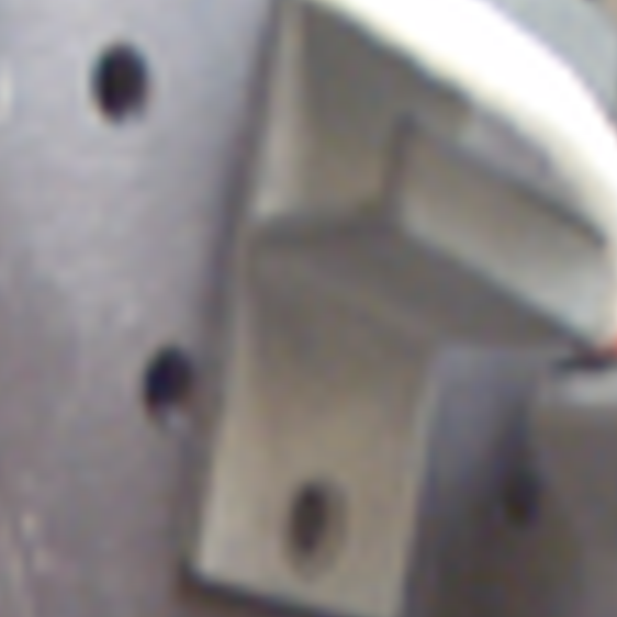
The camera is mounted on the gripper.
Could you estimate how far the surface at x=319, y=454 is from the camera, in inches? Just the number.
5.1
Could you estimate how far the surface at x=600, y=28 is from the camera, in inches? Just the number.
4.8
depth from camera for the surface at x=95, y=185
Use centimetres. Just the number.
11.8
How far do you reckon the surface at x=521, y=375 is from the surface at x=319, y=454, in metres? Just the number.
0.036
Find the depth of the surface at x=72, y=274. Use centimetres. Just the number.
11.7
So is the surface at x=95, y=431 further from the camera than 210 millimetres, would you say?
no
